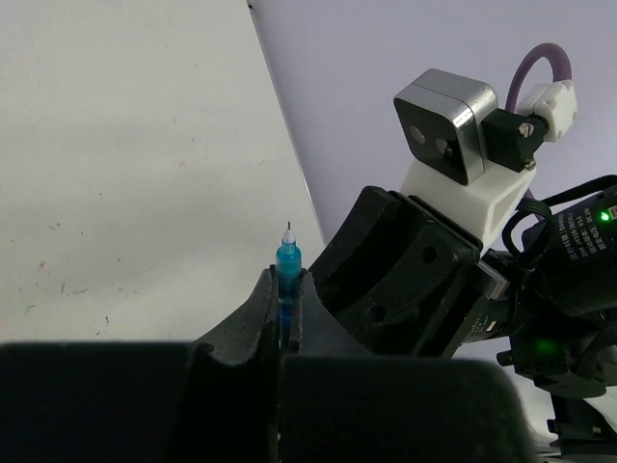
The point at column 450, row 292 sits 160 millimeters from the camera.
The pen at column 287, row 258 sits 136 millimeters from the camera.
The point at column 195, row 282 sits 479 millimeters from the camera.
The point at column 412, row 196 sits 199 millimeters from the camera.
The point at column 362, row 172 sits 769 millimeters from the camera.
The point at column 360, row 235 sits 186 millimeters from the camera.
